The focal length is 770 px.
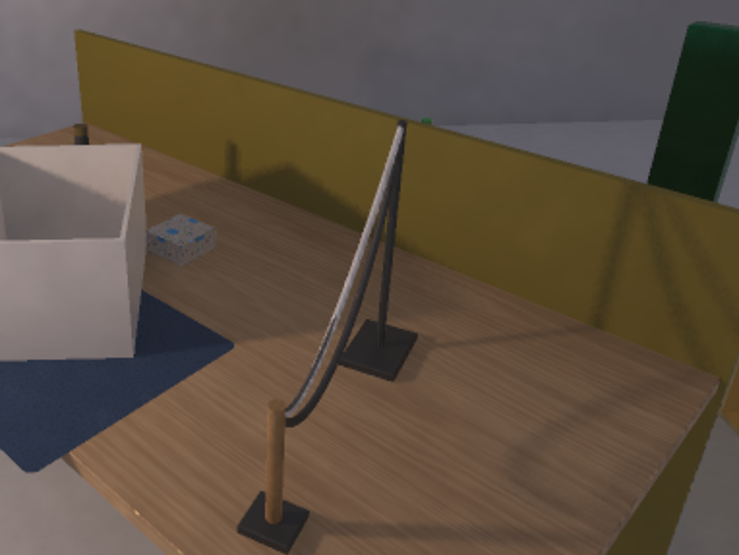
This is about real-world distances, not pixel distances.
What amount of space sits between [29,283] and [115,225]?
41.6 centimetres

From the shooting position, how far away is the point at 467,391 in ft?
4.10

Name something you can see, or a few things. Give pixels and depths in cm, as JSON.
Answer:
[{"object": "box", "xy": [180, 238], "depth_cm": 148.4}]

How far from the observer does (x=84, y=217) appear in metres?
1.50

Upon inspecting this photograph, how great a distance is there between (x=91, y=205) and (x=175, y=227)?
17.6 cm

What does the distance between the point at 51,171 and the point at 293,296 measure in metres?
0.54

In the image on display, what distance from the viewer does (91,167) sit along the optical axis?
4.732 ft

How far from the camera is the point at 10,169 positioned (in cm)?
140.8

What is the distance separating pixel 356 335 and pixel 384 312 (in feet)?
0.28

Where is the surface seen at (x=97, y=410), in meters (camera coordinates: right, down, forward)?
(-0.403, 0.202, 1.112)

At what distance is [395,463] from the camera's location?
3.610 ft

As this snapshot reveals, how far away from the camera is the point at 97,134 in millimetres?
2057

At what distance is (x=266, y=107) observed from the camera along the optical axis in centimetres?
168.7

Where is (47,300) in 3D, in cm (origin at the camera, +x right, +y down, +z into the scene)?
(-50.1, 4.0, 114.1)

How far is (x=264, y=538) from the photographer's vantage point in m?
0.95
